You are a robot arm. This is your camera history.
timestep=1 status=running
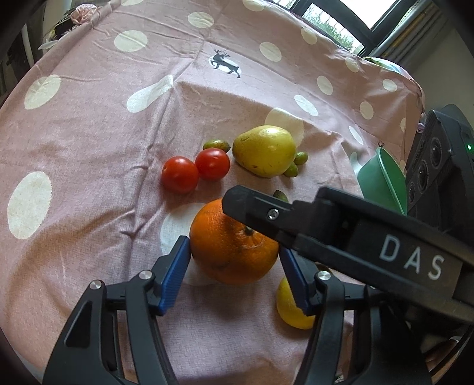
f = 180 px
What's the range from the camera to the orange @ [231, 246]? approximately 0.098 metres
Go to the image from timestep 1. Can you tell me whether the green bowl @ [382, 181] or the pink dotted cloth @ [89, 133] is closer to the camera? the pink dotted cloth
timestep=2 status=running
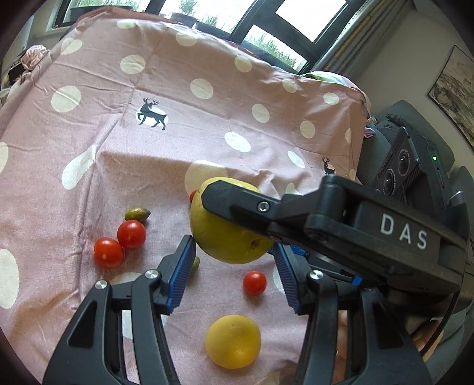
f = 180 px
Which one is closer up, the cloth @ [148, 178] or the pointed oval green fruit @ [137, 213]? the pointed oval green fruit
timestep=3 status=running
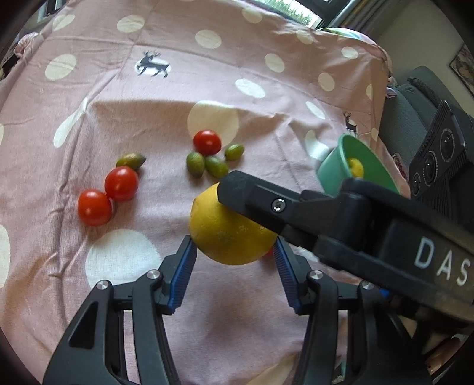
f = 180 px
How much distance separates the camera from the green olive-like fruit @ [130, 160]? approximately 0.149 metres
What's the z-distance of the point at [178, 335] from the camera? approximately 0.103 metres
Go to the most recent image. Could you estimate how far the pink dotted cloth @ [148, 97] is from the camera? approximately 0.175 metres
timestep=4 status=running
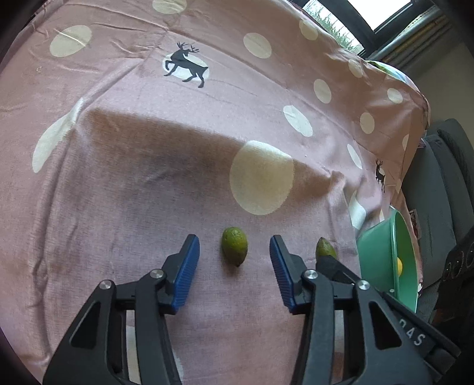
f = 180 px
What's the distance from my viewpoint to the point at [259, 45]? approximately 0.271 metres
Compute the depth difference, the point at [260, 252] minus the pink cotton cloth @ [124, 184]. approximately 0.040 metres
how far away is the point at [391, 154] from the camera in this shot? approximately 0.428 metres
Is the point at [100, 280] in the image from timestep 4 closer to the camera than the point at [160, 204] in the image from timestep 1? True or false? true
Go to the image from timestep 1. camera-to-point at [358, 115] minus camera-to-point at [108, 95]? approximately 0.310 metres
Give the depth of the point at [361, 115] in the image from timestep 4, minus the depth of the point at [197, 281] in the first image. 0.294 metres
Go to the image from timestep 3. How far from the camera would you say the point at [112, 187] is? approximately 0.123 metres
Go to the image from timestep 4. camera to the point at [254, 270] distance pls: approximately 0.136 metres
